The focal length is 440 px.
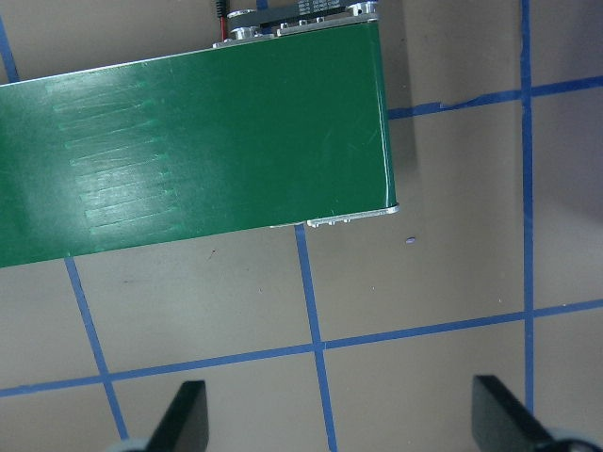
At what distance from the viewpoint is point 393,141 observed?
43.0 centimetres

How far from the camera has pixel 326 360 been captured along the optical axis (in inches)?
19.52

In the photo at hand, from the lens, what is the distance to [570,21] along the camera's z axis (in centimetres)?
40.4

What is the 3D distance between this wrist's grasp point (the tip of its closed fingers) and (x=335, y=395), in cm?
37.8

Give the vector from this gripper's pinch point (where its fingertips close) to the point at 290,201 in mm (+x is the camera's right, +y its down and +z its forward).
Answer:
(-25, -79, 215)

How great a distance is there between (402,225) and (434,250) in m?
0.05

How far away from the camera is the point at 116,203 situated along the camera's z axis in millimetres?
372

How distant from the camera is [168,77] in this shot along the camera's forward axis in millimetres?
346

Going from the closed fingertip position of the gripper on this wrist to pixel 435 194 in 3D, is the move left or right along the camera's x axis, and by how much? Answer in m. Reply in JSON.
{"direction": "right", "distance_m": 0.121}

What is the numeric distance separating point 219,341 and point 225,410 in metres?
0.09

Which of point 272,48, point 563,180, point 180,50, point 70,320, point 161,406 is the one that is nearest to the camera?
point 272,48

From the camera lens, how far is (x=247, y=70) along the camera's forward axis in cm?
34.6

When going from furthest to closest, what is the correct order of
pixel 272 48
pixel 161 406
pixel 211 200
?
pixel 161 406 → pixel 211 200 → pixel 272 48

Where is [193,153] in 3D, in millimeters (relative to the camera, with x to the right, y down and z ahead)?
(-95, -58, 363)

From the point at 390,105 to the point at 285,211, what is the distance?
0.492 feet

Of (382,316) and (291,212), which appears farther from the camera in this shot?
(382,316)

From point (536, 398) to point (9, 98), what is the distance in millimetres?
623

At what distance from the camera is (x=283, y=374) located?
500 millimetres

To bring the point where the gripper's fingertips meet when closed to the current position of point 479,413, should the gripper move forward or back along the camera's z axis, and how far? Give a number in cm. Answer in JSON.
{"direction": "back", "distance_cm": 2.0}

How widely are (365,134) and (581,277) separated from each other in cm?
30.7

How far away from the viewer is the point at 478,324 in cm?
48.8

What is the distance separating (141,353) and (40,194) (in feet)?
0.70

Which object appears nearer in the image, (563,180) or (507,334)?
(563,180)

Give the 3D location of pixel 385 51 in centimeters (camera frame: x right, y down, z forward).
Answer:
(7.4, -16.1, 40.8)

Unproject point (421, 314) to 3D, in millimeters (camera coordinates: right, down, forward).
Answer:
(127, 102, 483)

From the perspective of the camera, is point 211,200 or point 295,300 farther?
point 295,300

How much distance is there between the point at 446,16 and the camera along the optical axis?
0.40m
